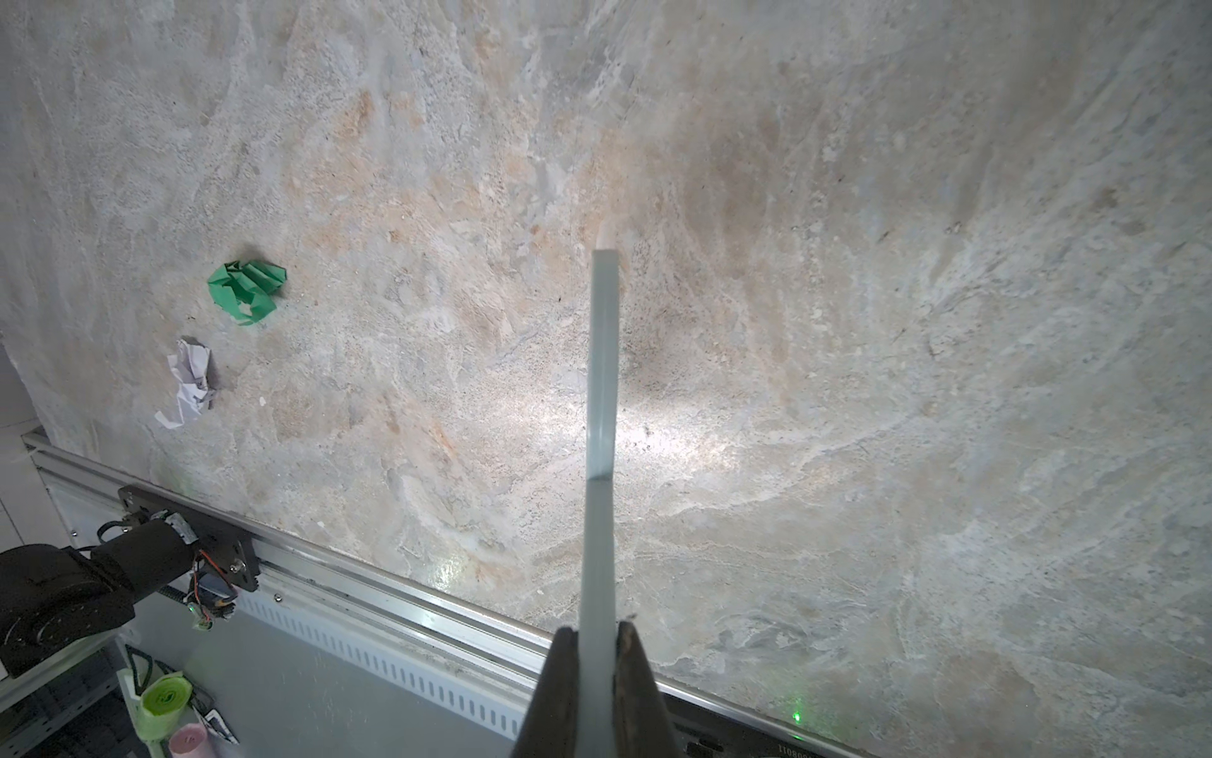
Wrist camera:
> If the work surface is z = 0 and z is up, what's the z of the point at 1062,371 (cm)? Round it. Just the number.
0
